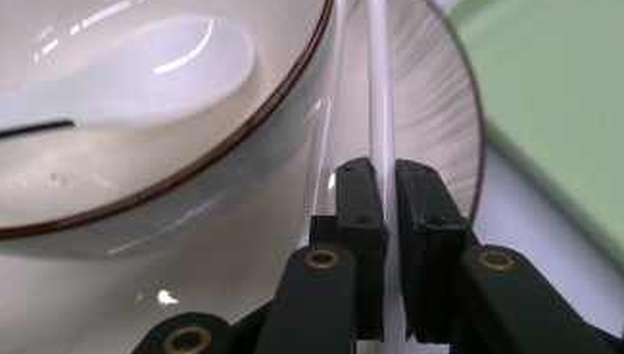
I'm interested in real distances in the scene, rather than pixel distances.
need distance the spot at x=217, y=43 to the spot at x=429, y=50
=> Close to 71 mm.
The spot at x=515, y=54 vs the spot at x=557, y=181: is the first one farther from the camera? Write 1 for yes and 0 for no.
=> 1
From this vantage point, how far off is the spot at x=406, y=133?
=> 144 mm.
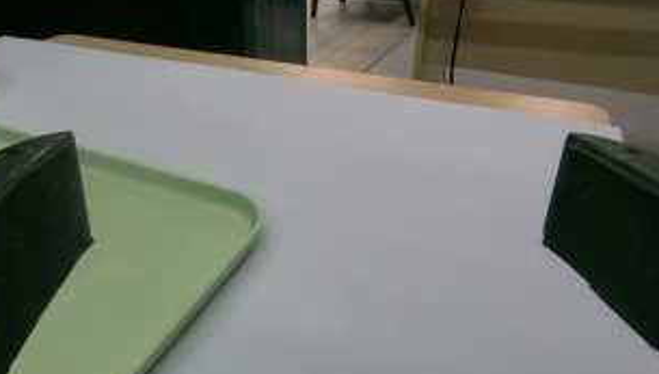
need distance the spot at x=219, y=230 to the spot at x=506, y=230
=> Close to 173 mm.
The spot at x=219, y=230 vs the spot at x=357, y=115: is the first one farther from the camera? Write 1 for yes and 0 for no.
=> 0
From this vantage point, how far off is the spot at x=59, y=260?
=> 79 mm.
